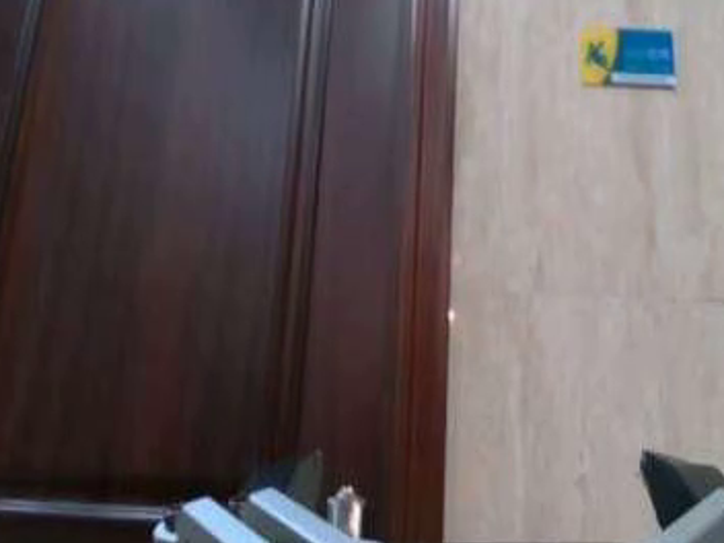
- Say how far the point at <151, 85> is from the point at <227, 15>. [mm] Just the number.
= 128
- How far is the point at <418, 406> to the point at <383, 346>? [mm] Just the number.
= 140
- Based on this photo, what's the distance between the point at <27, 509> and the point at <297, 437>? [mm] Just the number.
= 323
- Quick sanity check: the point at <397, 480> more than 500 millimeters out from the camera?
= yes
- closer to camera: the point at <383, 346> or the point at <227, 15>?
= point at <383, 346>
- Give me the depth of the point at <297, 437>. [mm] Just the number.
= 827
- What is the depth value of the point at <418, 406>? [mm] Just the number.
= 706
